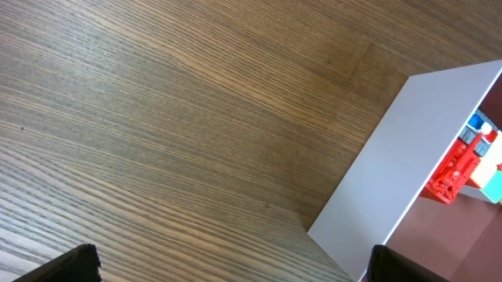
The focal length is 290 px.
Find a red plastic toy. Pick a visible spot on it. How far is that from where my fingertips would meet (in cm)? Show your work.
Where the fingertips would meet: at (232, 259), depth ≈ 9.5 cm
Red plastic toy: at (461, 160), depth ≈ 22.6 cm
Ahead = object depth − fingertip depth = 22.6 − 9.5 = 13.1 cm
Right of the fingertips ≈ 18.3 cm
Down from the fingertips ≈ -3.2 cm
Distance = √(ahead² + right² + down²) = √(13.1² + 18.3² + (-3.2)²) = 22.7 cm
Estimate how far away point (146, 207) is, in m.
0.27
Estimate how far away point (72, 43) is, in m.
0.24
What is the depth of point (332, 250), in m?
0.25
